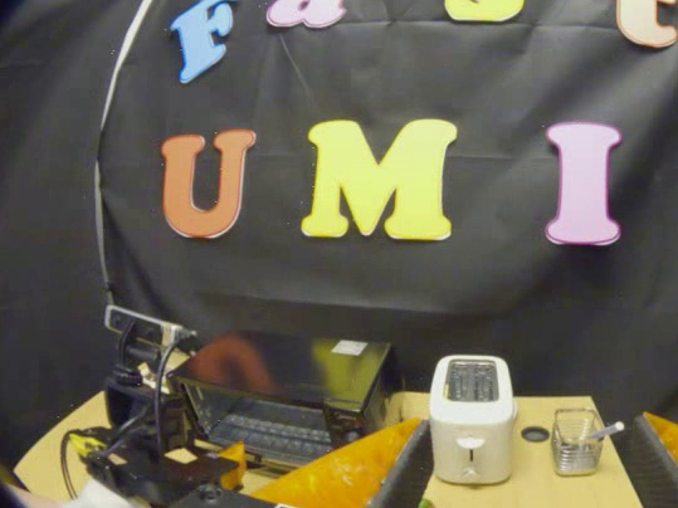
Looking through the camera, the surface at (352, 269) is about 37.1 in away.
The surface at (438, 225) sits 33.9 in from the camera.
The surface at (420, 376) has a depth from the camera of 35.9 in.
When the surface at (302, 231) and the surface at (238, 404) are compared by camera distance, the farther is the surface at (302, 231).
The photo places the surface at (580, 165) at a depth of 28.3 in.
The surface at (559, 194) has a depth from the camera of 29.5 in.
